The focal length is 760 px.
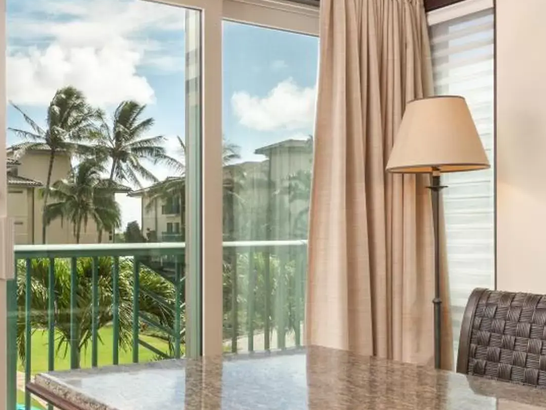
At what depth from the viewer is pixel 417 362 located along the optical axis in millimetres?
3471

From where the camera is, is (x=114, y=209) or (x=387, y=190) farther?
(x=387, y=190)

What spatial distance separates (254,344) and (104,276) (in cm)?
75

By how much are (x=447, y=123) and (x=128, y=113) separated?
1202mm

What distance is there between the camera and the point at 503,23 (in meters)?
3.25

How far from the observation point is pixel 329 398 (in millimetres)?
1582

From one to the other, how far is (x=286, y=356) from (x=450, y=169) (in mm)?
1275

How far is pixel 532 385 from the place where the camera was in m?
2.03

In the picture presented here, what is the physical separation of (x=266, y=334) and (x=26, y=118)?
55.6 inches

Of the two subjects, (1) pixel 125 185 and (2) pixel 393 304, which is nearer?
(1) pixel 125 185

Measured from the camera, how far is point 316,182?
3.27 m

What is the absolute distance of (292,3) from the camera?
3.40m

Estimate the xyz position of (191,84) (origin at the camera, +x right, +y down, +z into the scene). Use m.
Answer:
(-0.34, -0.49, 3.09)

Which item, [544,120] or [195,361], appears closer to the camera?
[195,361]

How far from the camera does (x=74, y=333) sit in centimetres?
293

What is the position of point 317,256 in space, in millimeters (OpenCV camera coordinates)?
(171, 221, 3268)

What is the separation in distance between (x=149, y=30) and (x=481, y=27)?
1.50 meters

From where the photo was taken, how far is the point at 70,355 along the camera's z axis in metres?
2.96

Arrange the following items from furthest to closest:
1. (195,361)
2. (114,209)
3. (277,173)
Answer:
1. (277,173)
2. (114,209)
3. (195,361)

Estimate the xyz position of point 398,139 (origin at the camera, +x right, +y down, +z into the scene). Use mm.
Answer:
(468, -252, 3083)

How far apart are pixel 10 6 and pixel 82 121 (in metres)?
0.48

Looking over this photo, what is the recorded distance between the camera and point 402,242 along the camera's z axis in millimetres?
3472

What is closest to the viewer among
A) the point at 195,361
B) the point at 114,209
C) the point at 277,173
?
the point at 195,361
